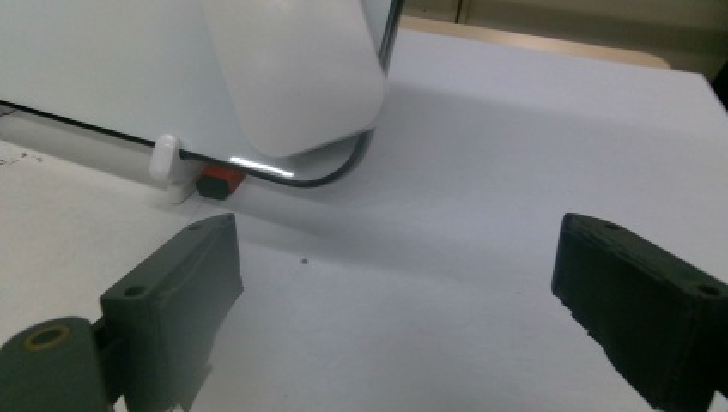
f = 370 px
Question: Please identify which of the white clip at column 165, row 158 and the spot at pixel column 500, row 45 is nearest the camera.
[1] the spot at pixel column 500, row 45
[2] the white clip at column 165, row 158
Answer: 2

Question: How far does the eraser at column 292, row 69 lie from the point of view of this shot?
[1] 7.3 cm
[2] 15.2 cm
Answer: 2

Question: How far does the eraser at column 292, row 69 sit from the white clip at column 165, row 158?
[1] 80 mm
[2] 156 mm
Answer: 1

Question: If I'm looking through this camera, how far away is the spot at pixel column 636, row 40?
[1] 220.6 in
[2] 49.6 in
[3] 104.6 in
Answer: 2

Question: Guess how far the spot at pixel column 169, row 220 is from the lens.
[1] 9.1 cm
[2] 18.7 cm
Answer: 2

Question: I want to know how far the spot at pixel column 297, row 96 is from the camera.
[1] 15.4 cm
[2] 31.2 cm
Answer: 1

